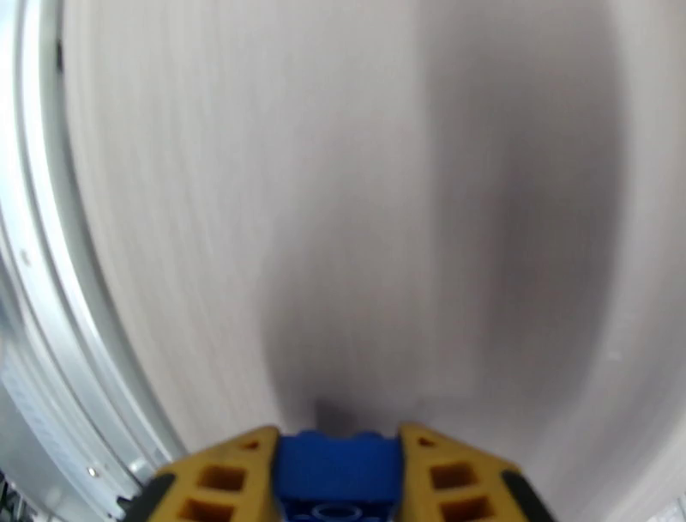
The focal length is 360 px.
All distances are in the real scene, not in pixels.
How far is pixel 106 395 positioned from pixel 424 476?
5.23 inches

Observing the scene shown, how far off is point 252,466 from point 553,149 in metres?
0.101

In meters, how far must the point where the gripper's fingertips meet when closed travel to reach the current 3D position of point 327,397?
0.020

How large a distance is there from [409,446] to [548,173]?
0.074 m

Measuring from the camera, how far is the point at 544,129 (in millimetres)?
70

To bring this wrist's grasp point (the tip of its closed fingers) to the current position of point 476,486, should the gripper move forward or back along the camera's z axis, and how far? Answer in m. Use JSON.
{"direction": "back", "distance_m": 0.033}

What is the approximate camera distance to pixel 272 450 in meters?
0.075

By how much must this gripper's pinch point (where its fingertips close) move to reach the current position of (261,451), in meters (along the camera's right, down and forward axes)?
(-0.021, -0.005, -0.016)

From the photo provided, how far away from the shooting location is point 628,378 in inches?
4.08

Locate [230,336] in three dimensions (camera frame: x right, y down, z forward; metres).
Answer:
(-0.032, 0.021, 0.099)

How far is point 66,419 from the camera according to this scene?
5.33 inches

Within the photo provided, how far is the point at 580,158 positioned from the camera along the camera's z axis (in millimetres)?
72

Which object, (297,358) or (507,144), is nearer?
(507,144)

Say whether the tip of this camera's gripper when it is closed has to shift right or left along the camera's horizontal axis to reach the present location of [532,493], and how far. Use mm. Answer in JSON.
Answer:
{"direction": "right", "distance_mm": 36}

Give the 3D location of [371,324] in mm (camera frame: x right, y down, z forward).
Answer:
(9, 16, 95)

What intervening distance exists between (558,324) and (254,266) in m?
0.090

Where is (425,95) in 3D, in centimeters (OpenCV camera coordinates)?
(1.9, -3.6, 7.0)

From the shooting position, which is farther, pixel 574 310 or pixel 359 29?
pixel 574 310

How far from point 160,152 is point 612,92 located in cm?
11.9

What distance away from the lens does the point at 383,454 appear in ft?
0.249

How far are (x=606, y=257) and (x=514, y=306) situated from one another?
0.034 m

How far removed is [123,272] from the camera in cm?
9.2

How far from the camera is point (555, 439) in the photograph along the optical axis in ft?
0.388

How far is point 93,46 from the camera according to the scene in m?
0.063
